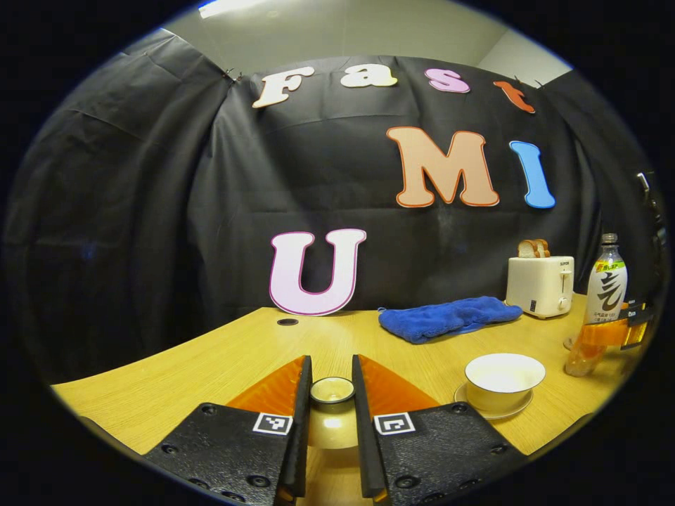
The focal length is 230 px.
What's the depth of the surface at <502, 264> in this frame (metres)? 0.662
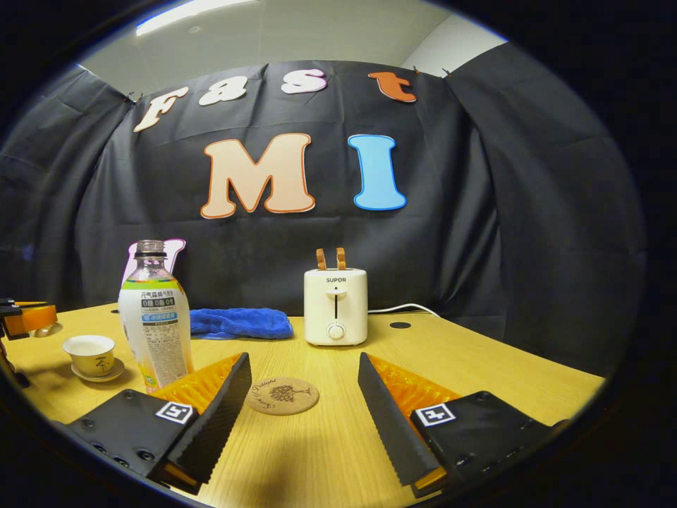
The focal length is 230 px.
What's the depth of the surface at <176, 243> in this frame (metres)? 0.709
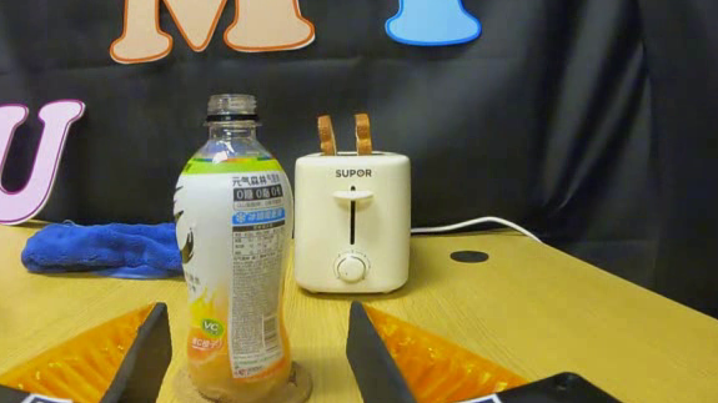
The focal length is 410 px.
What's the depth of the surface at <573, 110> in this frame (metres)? 0.745
